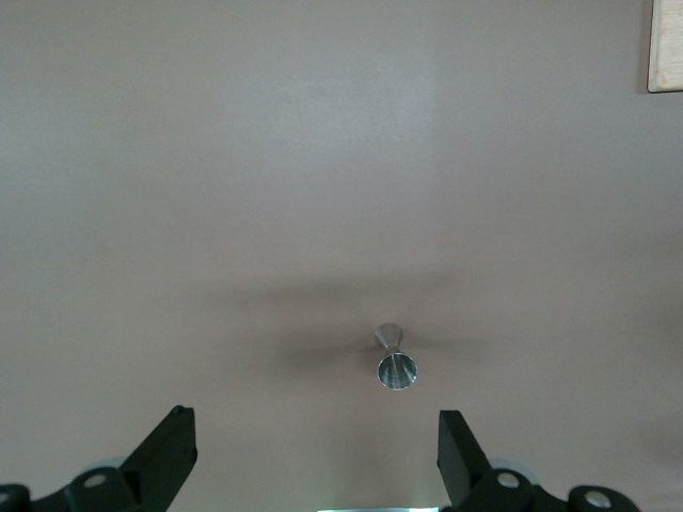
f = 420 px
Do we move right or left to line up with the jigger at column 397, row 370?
right

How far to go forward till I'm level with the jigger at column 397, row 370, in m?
roughly 0.331 m

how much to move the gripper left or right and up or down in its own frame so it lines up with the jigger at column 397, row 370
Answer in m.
right: 0.073 m / down: 0.101 m

